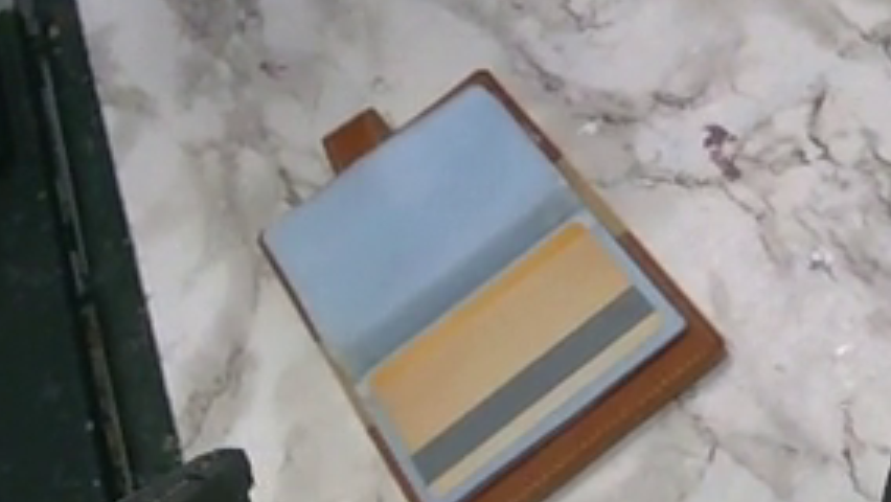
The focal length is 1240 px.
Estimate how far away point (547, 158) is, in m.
0.41
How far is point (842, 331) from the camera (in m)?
0.36
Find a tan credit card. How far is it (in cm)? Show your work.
Pixel: (569, 318)
Edge pixels: (394, 452), (636, 268)
Span in pixels = sqrt((636 - 394)**2 + (452 - 268)**2) = 304 px
Physical span ~ 9.3 cm
Depth = focal length * physical span / span in pixels = 1240 * 9.3 / 304 = 37.9 cm
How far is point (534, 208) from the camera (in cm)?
40.3
